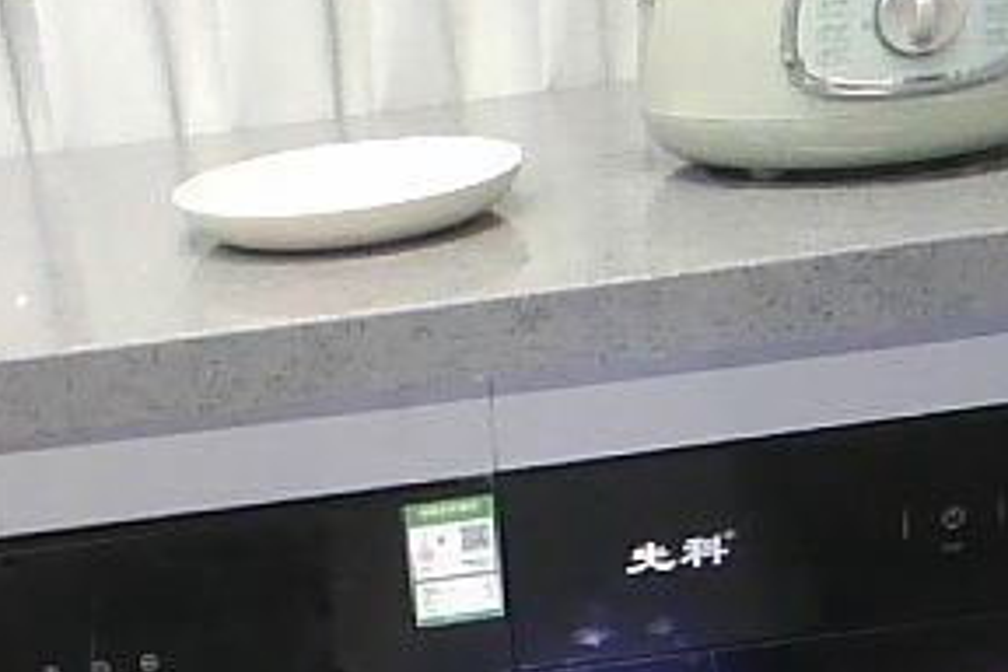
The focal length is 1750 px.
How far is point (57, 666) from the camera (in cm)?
86.4
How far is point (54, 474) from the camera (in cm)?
82.3
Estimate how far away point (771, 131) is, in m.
0.899
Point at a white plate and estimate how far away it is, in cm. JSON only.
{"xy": [344, 211], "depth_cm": 88.3}
